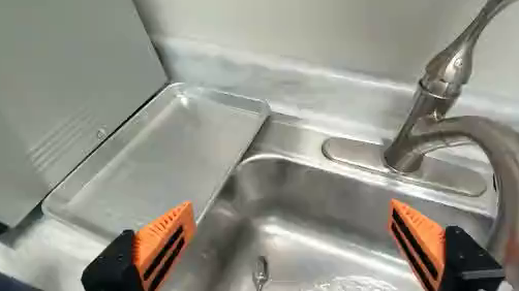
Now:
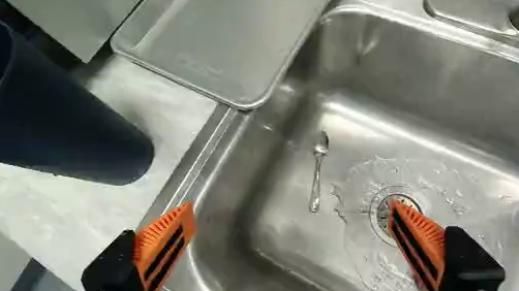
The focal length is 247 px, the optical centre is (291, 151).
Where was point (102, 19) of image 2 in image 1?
[36, 186]
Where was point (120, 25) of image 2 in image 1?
[54, 188]
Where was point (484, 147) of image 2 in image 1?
hidden
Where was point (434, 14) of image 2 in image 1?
[331, 158]
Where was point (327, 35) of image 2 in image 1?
[249, 176]
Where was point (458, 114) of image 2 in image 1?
[375, 230]
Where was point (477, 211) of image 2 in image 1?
out of view
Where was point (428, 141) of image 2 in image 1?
[360, 255]
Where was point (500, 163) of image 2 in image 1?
hidden
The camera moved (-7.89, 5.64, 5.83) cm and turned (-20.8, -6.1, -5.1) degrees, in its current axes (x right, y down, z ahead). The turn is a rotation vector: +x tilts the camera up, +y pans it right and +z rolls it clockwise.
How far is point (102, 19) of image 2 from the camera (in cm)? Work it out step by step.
In image 1: (36, 186)
Lens distortion: too large to triangulate
Estimated depth ≈ 29.8 cm
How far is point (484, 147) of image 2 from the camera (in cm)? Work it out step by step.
In image 1: hidden, so can't triangulate
Estimated depth ≈ 44.2 cm
